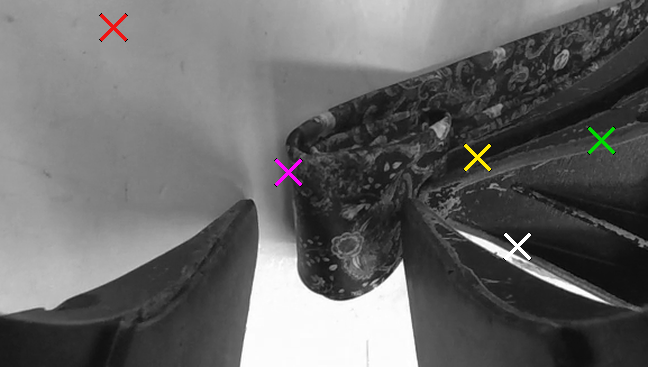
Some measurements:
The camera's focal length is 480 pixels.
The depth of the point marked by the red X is 4.5 in.
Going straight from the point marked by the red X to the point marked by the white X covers 5.6 in.
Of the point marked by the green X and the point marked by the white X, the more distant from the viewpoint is the point marked by the white X.
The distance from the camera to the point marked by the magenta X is 6.2 in.
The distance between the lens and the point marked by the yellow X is 6.7 in.
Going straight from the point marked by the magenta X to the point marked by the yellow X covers 2.7 in.
